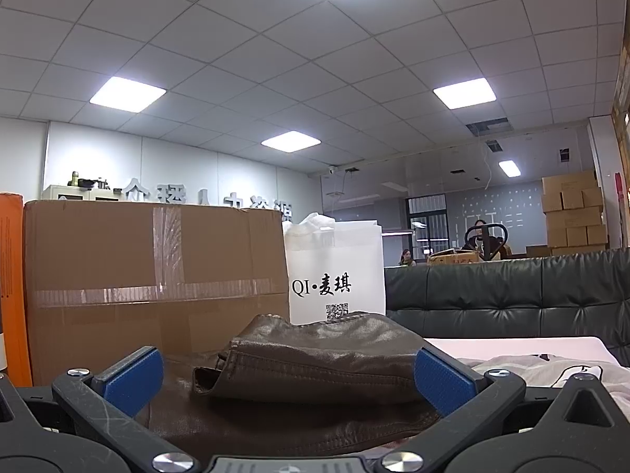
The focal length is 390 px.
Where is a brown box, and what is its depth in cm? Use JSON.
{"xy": [117, 277], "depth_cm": 47.5}
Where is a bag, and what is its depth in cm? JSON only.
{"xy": [336, 260], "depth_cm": 73.7}
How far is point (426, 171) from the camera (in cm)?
506.5
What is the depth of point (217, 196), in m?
4.821
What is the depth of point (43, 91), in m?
2.690
